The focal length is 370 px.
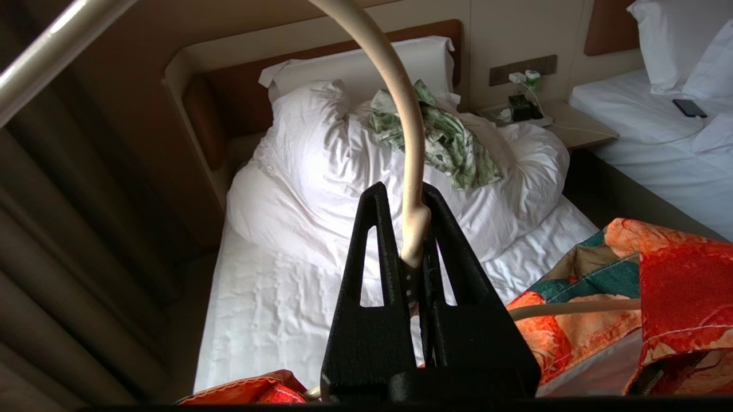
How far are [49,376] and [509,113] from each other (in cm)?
216.9

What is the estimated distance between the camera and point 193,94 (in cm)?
136.1

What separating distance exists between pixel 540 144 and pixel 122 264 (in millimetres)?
1831

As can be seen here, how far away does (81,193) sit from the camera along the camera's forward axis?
1.500 m

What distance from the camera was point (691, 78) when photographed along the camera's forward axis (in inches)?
60.68

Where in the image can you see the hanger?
[410,149]

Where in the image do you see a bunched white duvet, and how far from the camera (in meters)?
(320,171), 0.987 meters

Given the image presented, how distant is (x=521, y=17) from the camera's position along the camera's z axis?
1.763 meters

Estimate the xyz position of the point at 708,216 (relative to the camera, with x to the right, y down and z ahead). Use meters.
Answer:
(1.289, 0.024, 1.370)

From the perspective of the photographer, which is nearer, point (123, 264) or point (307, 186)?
point (307, 186)

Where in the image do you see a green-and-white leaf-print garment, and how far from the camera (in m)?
(452, 143), 1.015 m

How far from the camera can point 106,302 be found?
1.464 metres

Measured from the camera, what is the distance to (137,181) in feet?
5.850

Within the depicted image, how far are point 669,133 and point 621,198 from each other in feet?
1.457

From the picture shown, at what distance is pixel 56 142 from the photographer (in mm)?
1411

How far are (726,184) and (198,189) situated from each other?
2.184 m

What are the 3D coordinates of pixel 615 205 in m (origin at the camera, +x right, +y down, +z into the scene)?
(1.279, -0.023, 1.872)

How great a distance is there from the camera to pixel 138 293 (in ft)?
5.466

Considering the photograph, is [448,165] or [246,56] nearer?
[448,165]
